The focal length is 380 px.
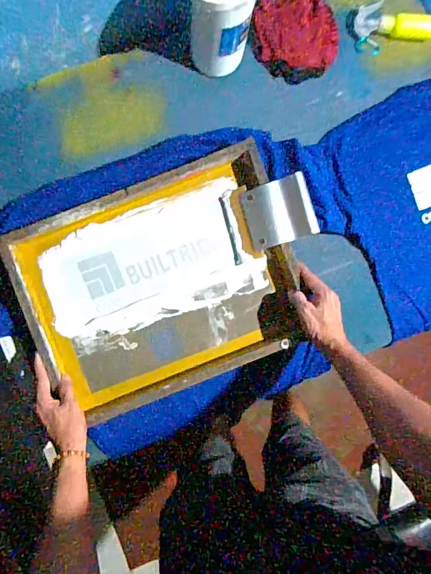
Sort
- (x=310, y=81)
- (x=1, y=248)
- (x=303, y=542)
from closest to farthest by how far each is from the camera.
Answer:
(x=303, y=542) < (x=1, y=248) < (x=310, y=81)

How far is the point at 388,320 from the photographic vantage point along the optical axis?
0.724m

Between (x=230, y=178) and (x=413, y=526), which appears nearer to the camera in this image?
(x=413, y=526)

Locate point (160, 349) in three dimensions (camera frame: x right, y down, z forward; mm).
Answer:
(-100, 113, 663)

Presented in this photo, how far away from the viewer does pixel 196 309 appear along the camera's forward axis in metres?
0.665

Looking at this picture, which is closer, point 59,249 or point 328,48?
point 59,249

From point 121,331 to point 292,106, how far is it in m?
0.512

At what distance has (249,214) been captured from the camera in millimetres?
652

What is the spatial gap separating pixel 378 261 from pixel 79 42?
64.8cm

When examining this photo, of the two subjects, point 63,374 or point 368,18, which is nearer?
point 63,374

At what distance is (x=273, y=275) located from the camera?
680 millimetres

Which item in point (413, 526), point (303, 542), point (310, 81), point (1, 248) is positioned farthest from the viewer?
point (310, 81)

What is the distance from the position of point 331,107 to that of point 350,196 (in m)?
0.162

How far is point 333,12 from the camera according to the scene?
0.726 m

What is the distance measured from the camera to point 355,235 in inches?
27.83

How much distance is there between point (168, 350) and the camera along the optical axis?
0.663 m

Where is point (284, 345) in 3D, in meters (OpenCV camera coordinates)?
(0.114, 0.100, 0.632)

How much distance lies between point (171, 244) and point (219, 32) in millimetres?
329

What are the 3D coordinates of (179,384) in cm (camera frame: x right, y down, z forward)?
(-6.1, 16.4, 61.5)

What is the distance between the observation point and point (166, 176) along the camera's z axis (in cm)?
64.6

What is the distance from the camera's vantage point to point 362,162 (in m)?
0.705

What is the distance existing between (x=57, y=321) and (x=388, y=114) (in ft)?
2.289

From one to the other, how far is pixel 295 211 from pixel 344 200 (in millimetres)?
132
